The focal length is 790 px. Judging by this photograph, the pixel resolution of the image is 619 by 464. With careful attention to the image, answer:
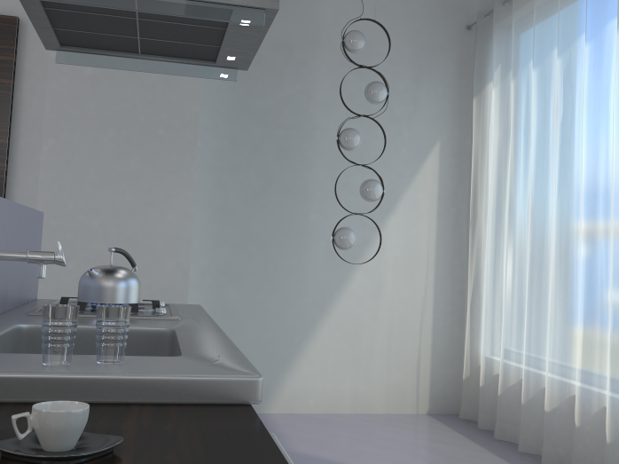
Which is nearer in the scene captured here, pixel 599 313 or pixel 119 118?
pixel 599 313

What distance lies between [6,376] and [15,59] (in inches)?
145

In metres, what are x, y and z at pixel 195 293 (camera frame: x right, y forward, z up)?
(-0.83, 5.79, -0.44)

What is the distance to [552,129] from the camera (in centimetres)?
484

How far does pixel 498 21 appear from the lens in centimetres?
562

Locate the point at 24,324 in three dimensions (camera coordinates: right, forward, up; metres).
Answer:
(-0.87, 2.46, -0.28)

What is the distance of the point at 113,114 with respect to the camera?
4865 millimetres

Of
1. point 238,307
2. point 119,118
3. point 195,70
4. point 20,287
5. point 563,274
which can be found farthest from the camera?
point 238,307

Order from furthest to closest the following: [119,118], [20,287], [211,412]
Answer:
[119,118], [20,287], [211,412]

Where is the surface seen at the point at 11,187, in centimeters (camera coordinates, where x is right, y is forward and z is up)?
(-177, 474, 27)

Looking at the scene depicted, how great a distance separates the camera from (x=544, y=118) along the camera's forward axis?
4.90 m

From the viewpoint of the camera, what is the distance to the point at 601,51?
14.1 feet

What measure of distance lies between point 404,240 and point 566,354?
6.10ft

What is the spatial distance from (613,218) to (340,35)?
2826 mm

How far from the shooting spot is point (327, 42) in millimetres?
6026

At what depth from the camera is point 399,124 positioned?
241 inches

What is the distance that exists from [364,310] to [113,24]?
344cm

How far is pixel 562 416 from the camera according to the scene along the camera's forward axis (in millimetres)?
4533

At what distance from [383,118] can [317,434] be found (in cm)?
244

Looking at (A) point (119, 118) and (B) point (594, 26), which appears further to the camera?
(A) point (119, 118)

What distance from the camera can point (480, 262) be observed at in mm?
5808

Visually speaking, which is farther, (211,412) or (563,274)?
(563,274)

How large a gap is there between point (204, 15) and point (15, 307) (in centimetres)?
132
